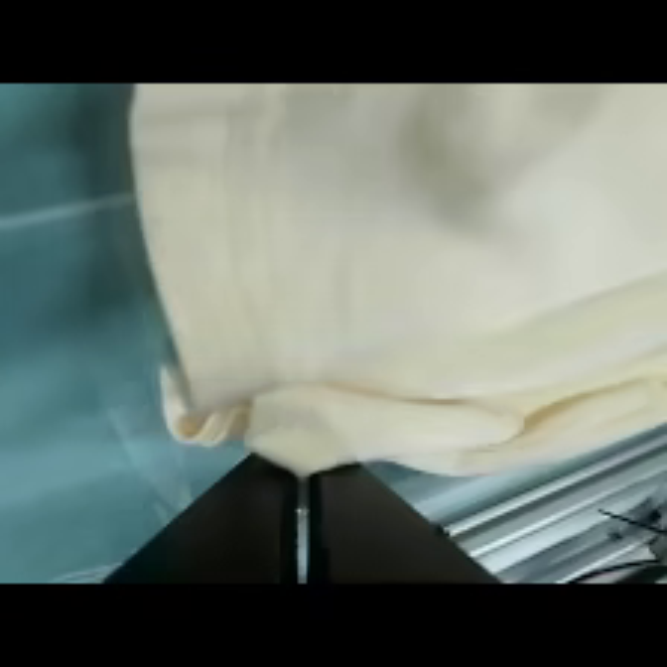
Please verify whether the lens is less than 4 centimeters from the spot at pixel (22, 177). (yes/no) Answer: no
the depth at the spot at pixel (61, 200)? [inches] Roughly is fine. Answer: 4 inches
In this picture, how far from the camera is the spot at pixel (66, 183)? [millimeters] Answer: 101 millimeters
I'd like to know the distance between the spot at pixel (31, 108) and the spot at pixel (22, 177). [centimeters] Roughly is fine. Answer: 1 centimeter
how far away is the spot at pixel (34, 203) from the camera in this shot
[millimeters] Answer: 102 millimeters
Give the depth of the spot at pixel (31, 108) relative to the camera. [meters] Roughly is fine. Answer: 0.09 meters
